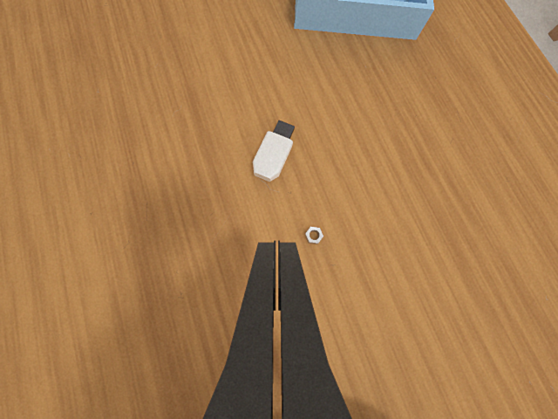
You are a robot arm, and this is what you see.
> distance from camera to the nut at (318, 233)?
18.1 cm
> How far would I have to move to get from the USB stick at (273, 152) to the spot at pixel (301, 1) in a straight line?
11.6 cm
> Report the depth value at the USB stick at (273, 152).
18.9 cm
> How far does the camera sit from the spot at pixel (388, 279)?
17.9 cm
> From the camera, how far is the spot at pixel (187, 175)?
19.1 cm
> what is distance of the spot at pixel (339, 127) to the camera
20.8 cm
